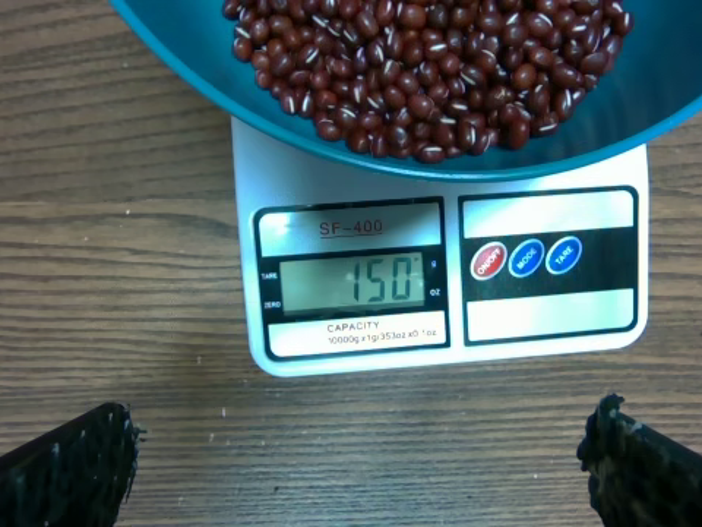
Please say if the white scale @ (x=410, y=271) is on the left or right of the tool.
right

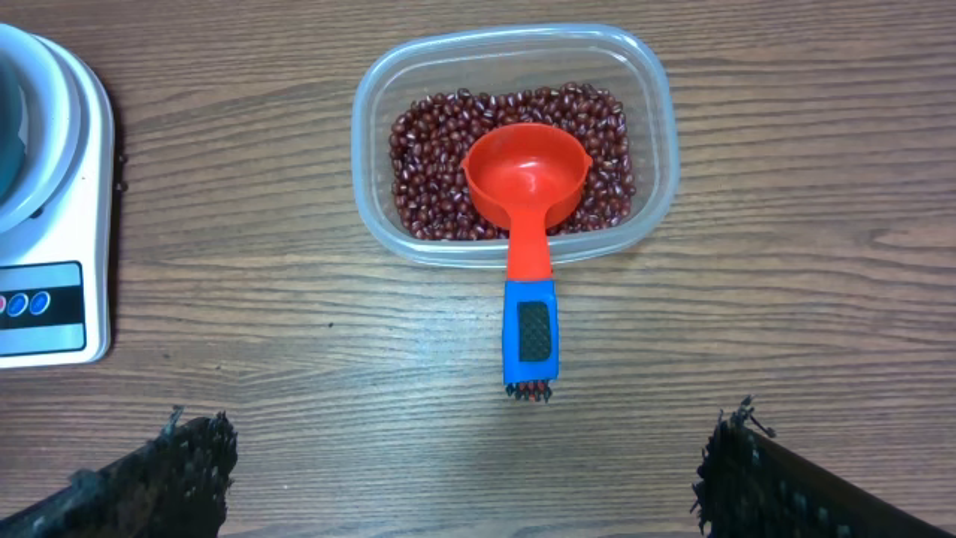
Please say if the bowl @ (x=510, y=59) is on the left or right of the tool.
right

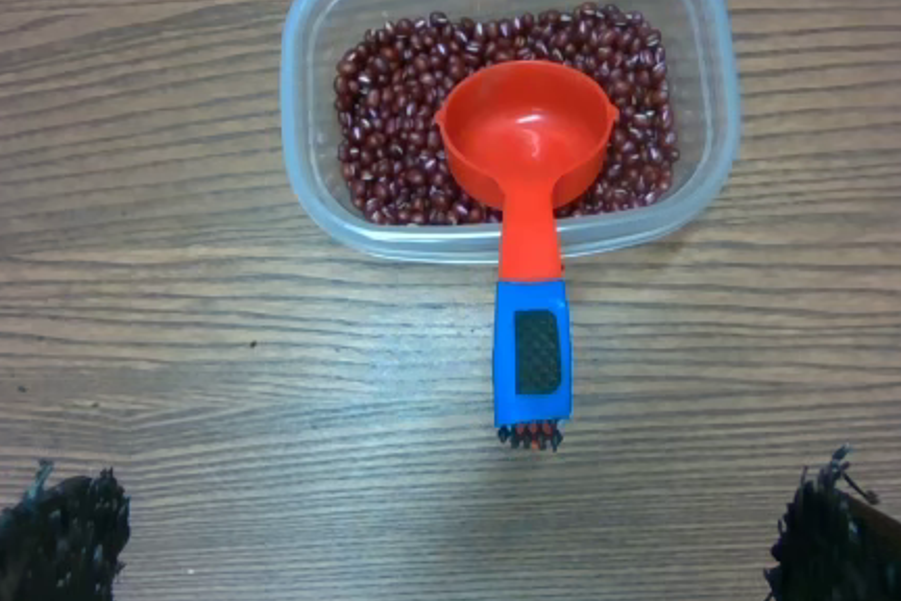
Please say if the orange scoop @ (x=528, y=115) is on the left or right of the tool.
right

